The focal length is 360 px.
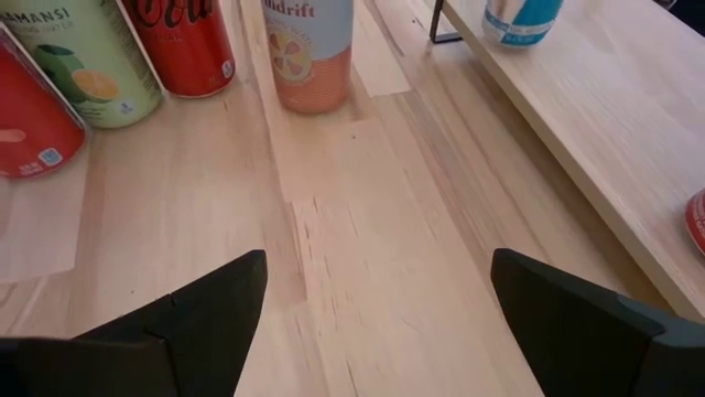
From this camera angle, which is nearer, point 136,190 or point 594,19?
point 136,190

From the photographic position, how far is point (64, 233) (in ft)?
0.781

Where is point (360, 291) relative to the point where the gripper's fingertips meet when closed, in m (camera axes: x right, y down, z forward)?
(-0.004, 0.038, 0.114)

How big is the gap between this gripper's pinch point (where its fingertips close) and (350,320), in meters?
0.117

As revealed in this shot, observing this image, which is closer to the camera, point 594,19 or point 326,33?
point 326,33

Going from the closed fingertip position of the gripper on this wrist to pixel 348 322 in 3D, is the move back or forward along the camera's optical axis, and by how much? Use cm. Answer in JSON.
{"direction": "forward", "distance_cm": 10.3}

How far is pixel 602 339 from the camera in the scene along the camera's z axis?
0.066 metres

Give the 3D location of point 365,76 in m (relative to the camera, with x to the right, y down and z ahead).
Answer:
(0.015, -0.118, 0.338)

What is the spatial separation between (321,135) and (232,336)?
22.9 cm

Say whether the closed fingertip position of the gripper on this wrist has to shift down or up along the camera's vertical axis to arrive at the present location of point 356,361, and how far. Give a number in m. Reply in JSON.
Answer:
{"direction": "down", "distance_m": 0.072}

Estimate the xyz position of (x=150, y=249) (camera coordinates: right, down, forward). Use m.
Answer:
(-0.131, 0.032, 0.234)

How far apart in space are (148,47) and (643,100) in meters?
0.376

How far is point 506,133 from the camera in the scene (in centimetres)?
30.2

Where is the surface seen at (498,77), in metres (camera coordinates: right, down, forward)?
(0.119, -0.099, 0.286)

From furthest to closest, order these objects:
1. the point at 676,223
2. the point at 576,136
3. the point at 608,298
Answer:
the point at 576,136 → the point at 676,223 → the point at 608,298

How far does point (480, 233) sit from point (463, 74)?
175mm

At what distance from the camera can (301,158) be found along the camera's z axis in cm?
28.0

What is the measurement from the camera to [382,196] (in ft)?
0.863

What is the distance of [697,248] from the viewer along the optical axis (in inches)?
7.69

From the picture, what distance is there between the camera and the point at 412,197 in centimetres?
26.3

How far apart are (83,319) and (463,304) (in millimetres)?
228

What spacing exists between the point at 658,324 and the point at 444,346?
0.159 m

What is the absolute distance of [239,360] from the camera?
0.087m

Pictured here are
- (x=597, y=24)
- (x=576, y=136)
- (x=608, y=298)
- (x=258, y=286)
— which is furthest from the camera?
(x=597, y=24)

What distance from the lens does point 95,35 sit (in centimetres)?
23.1

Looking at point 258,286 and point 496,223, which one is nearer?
point 258,286

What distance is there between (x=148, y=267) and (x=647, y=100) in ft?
1.218
